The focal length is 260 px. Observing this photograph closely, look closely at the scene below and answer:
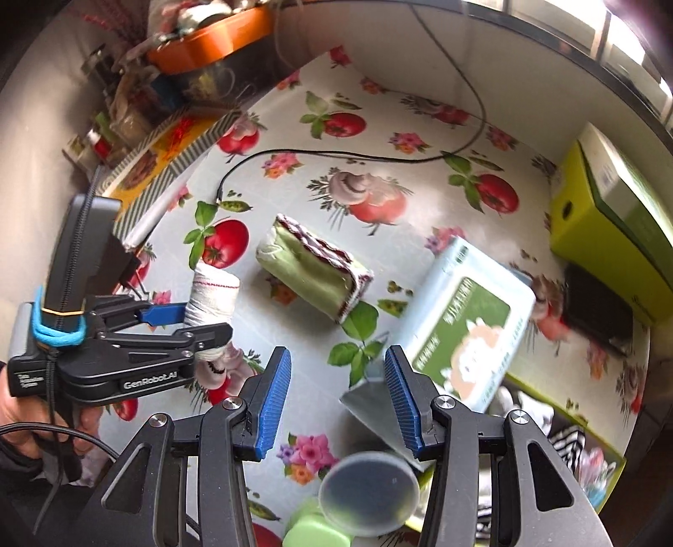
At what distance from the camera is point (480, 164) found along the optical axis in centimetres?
29.6

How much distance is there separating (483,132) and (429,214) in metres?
0.223

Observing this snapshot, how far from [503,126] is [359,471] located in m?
0.492

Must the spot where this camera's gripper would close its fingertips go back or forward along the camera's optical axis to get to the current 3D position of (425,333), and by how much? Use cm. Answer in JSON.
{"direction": "forward", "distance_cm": 3.4}

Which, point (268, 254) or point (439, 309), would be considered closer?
point (439, 309)

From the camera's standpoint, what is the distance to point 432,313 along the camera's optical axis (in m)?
0.169

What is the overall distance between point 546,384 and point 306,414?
24.6 cm

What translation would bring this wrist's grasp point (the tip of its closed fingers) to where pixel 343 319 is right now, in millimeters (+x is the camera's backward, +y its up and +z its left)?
(-96, 7, -5)

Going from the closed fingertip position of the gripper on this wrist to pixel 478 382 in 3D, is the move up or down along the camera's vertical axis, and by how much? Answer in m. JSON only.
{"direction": "down", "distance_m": 0.028}

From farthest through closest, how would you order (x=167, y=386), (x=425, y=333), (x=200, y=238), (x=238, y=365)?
(x=200, y=238)
(x=238, y=365)
(x=425, y=333)
(x=167, y=386)

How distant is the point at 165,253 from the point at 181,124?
35.8 centimetres

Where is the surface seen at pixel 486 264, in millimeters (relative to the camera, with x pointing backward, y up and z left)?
(-183, 17, -121)

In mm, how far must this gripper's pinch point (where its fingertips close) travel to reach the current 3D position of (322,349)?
107

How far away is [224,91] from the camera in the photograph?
38.8 cm

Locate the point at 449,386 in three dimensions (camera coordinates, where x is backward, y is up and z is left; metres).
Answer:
(-0.147, -0.065, -0.074)

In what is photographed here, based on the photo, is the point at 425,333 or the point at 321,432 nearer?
the point at 425,333

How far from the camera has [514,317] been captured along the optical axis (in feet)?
0.526

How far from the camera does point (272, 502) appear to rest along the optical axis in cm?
18.1

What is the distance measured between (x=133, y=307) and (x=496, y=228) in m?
0.378

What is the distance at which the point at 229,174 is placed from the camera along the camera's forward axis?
329 millimetres

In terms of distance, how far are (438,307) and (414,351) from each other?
35mm

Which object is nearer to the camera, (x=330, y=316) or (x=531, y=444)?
(x=531, y=444)

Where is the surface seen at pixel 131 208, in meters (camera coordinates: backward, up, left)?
(-0.317, 0.129, 0.342)

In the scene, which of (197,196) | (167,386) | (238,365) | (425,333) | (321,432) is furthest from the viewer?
(197,196)

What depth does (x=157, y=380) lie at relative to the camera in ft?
0.361

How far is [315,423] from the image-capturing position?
209 millimetres

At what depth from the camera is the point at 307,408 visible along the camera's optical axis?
0.215 m
